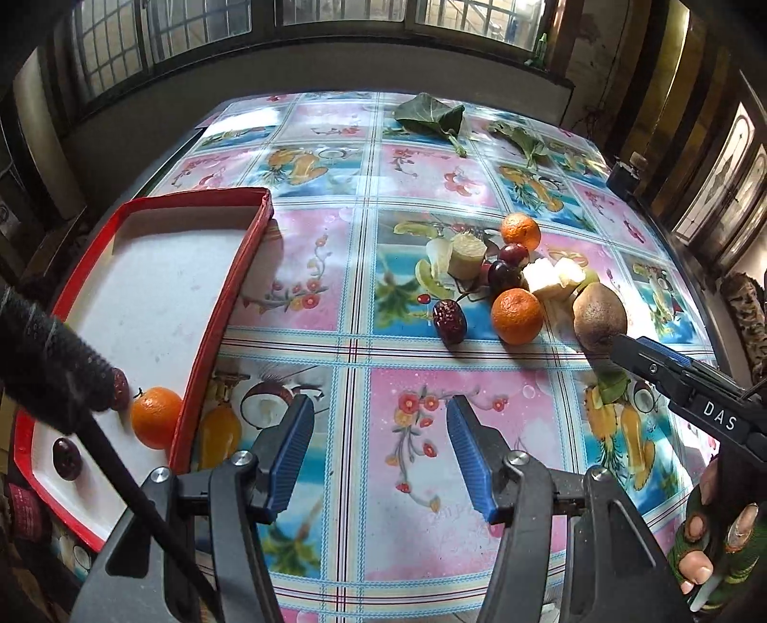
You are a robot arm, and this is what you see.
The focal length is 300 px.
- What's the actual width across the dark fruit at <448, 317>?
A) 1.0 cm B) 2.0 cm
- B
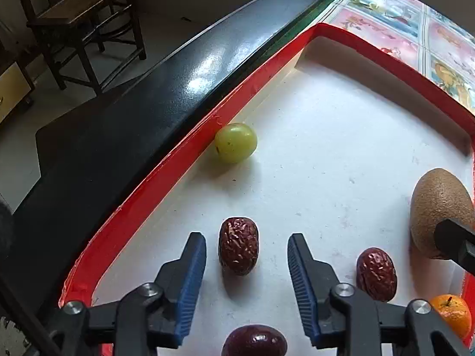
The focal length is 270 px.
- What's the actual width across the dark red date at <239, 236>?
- 1.9 cm
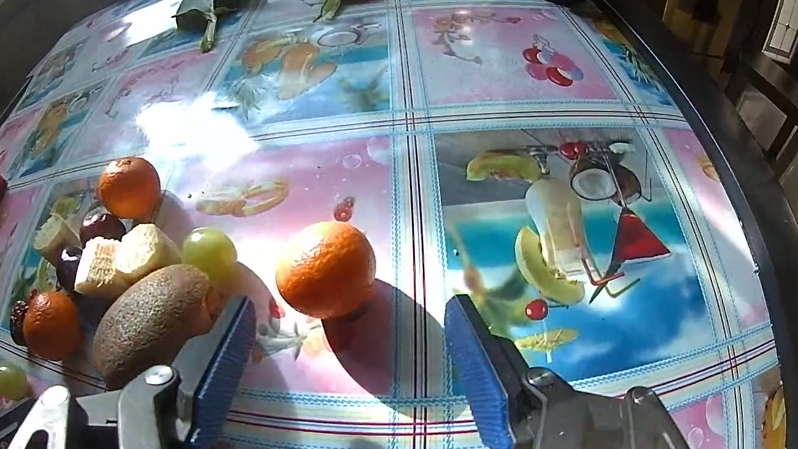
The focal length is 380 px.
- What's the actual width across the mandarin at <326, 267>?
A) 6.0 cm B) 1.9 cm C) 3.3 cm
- C
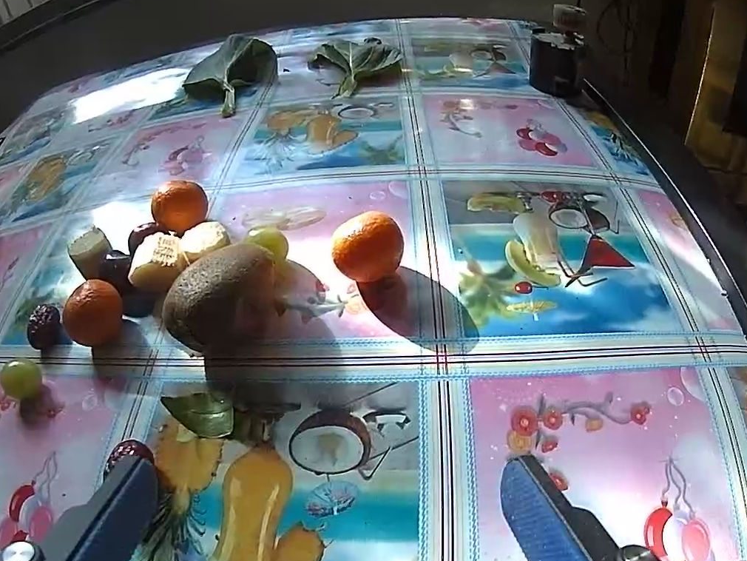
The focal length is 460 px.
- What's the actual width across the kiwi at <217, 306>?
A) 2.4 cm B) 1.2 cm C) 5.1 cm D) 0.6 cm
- C
